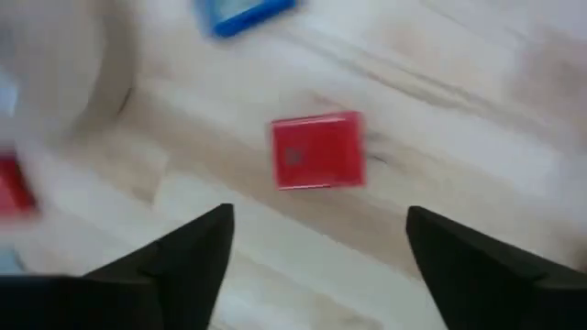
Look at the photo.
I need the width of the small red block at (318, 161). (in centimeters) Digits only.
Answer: 5.2
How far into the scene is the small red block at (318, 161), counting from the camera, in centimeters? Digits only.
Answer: 17.5
